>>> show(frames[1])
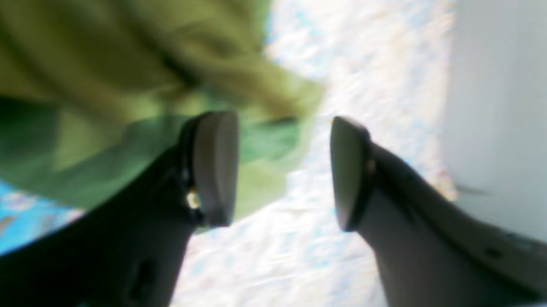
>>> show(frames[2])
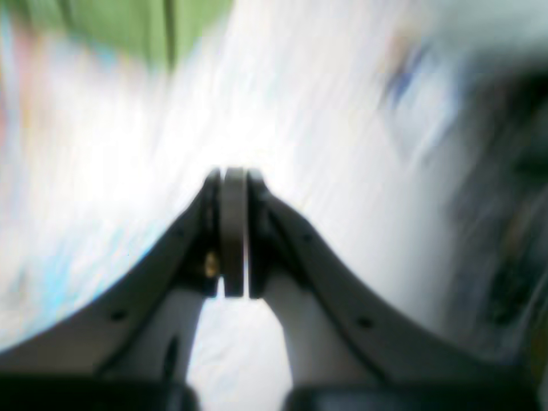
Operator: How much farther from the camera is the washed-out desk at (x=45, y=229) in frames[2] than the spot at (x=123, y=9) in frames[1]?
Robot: 6.1 cm
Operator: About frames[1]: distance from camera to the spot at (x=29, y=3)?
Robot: 12.1 cm
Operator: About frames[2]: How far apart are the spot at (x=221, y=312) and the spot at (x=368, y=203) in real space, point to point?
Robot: 31.3 cm
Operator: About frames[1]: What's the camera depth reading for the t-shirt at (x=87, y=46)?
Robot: 13.9 cm
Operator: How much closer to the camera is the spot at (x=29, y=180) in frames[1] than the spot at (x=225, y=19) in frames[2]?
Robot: 17.6 cm
